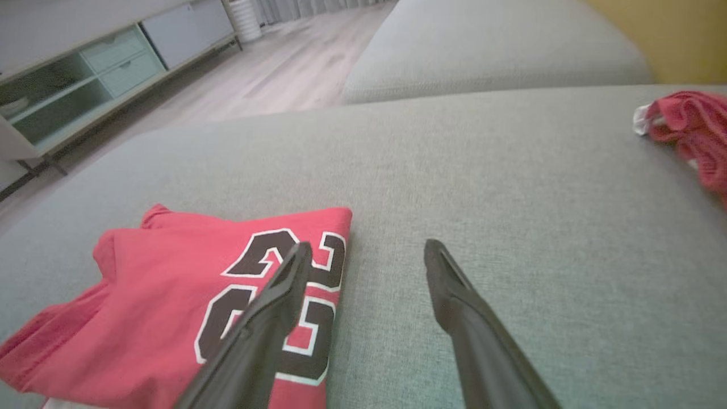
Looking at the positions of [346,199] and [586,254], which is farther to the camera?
[346,199]

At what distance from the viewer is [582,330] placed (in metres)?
0.14

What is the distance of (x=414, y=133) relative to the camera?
0.957 feet

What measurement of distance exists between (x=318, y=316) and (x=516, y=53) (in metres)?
0.55

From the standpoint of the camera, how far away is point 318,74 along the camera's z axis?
5.649ft

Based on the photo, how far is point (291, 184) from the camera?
27.1 centimetres

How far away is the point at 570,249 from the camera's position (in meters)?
0.17

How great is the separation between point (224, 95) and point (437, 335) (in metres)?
2.14

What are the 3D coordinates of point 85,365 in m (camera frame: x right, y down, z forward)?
(-0.159, 0.080, 0.152)

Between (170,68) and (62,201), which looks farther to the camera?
(170,68)

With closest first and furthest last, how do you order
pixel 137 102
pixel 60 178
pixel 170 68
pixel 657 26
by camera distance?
pixel 657 26
pixel 60 178
pixel 170 68
pixel 137 102

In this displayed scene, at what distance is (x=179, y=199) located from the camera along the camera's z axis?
0.990 ft

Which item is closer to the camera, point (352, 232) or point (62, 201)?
point (352, 232)

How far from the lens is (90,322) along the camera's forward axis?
167 millimetres

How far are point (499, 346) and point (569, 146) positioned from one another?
0.24m

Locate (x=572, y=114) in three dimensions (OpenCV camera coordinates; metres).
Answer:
(0.207, -0.111, 0.271)

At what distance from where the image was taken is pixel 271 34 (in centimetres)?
294.9

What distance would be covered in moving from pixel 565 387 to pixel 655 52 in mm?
650

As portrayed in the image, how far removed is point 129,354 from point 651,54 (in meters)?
0.81

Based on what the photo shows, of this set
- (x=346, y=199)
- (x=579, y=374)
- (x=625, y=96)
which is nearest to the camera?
(x=579, y=374)

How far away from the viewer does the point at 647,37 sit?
47.5 centimetres

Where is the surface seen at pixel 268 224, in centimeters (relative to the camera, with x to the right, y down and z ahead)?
(-7.0, -0.2, 20.5)

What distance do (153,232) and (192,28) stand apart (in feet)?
9.03
